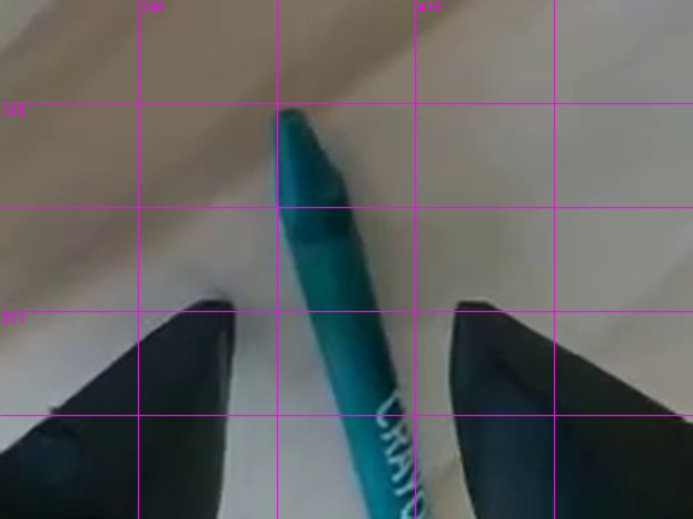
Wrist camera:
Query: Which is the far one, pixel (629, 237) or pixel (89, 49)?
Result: pixel (629, 237)
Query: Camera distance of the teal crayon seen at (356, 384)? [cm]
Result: 10.9
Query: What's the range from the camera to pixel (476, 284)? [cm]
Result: 11.5
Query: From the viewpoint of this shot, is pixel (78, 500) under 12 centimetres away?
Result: yes
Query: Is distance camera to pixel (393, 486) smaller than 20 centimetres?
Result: yes
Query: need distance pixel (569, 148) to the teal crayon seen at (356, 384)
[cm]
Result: 3.7
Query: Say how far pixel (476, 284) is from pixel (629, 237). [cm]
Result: 2.1
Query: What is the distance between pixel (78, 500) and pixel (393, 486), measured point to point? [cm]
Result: 6.1
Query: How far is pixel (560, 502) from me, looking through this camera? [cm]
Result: 7.8
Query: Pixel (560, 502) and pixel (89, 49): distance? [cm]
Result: 5.8
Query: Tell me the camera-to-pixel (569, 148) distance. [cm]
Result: 10.9
